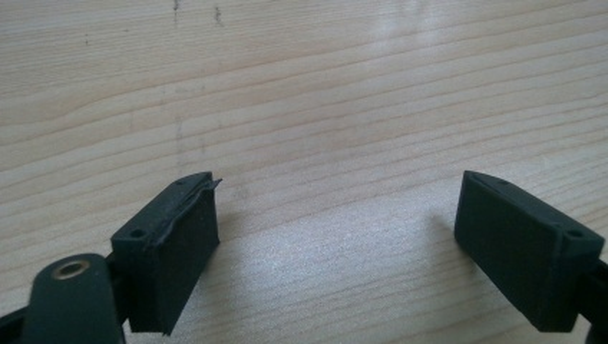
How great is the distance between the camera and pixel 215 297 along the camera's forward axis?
9.8cm

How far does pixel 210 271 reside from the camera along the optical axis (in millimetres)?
102

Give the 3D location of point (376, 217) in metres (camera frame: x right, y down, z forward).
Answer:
(0.025, 0.016, 0.110)

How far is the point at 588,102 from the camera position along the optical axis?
0.431ft

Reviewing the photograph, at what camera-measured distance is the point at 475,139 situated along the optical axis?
0.407ft

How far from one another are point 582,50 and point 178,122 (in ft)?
0.615

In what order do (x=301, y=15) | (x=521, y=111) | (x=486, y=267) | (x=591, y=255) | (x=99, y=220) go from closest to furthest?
(x=591, y=255) → (x=486, y=267) → (x=99, y=220) → (x=521, y=111) → (x=301, y=15)

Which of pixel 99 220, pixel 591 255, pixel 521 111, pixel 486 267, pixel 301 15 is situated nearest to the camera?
pixel 591 255

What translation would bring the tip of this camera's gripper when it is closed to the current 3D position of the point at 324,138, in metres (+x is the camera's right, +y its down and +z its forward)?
(-0.001, -0.021, 0.012)

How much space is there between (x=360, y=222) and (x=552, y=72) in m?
0.116

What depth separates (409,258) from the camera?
0.103 meters

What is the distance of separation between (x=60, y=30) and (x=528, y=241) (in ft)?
0.694

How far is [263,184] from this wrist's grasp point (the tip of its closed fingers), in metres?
0.025

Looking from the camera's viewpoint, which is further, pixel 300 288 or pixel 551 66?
pixel 551 66

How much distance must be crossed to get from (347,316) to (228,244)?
0.045 meters

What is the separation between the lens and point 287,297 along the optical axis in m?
0.098

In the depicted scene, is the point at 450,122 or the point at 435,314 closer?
the point at 435,314

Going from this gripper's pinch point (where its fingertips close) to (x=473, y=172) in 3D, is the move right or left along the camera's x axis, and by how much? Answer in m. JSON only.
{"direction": "right", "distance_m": 0.039}

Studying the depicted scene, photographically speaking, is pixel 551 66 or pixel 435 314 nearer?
pixel 435 314

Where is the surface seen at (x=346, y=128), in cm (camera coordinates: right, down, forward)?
(1.7, -1.8, 12.7)

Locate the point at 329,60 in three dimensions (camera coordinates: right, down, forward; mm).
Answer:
(12, -52, 145)

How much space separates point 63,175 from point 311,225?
9.7 cm

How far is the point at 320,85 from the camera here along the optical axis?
13.8 centimetres

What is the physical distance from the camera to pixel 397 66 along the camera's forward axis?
14.3 centimetres

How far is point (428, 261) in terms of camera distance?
0.336ft

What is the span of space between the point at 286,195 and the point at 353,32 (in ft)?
0.303

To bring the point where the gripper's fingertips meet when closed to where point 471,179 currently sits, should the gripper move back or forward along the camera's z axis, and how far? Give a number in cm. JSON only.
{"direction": "back", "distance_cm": 2.8}
